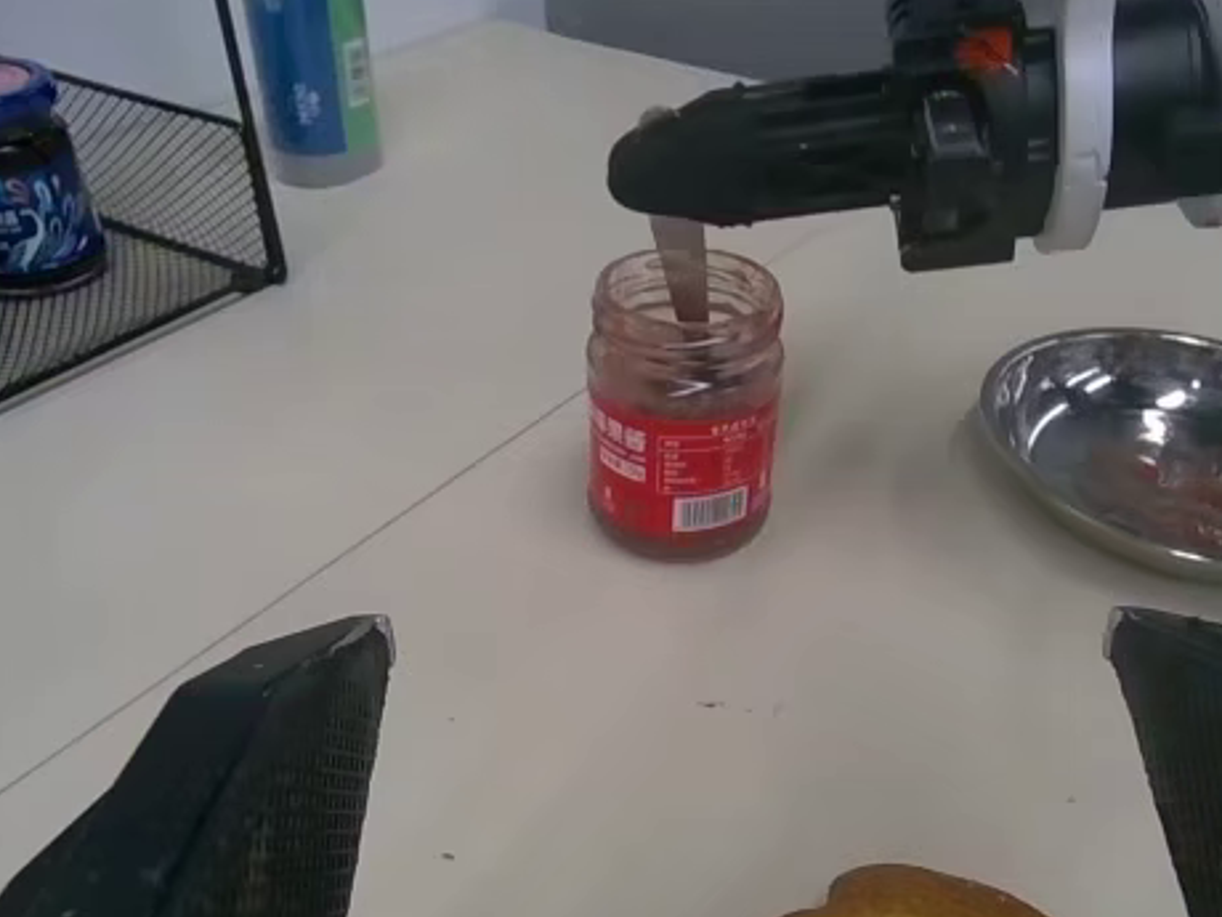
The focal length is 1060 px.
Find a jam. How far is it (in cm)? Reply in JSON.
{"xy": [684, 442], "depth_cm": 28.9}
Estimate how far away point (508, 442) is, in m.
0.367
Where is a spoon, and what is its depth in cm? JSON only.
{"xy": [684, 272], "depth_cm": 28.6}
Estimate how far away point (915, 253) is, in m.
0.256
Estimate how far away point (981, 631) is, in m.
0.298
